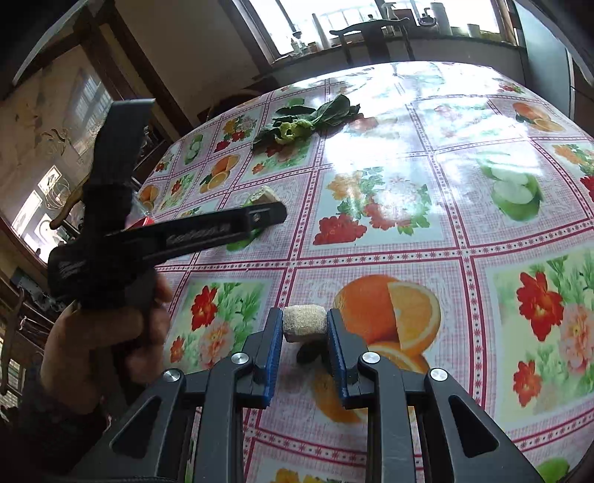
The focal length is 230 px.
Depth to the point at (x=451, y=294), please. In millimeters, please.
I'd estimate 111 mm.
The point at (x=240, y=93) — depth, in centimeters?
About 135.8 cm.
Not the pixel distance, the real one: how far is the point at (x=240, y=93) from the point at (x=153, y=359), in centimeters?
approx 182.3 cm
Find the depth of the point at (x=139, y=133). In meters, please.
The depth is 0.089 m.
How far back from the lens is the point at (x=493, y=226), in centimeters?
Close to 11.6 cm.
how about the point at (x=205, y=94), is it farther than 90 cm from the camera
Yes.
